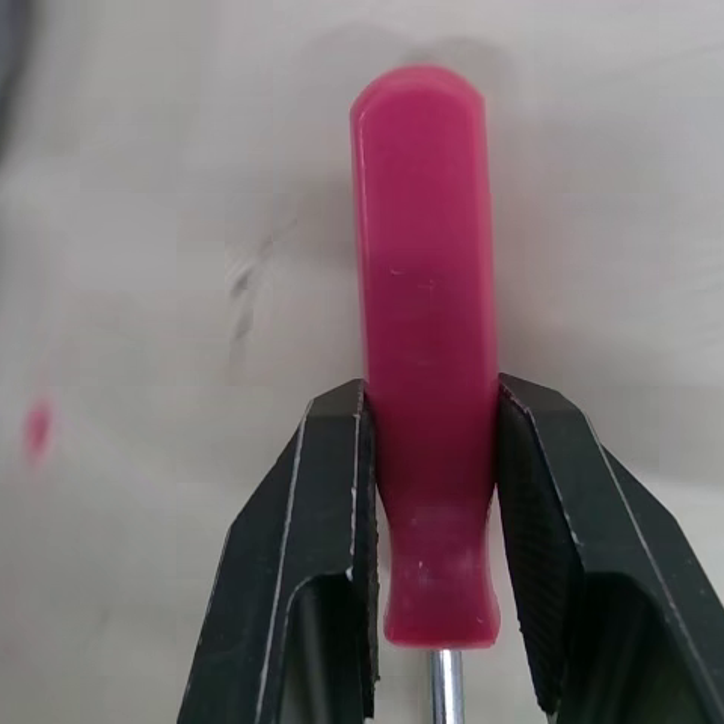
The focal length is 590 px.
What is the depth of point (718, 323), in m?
0.094
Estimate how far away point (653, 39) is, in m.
0.093
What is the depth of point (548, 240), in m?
0.094
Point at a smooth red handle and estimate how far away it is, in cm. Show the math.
Position in the image: (418, 119)
Endpoints: (415, 68), (447, 647)
Apparent span = sqrt((447 - 415)^2 + (647 - 68)^2) = 580 px
Physical span ≈ 8.7 cm
Depth = focal length * physical span / apparent span = 590 * 8.7 / 580 = 8.8 cm
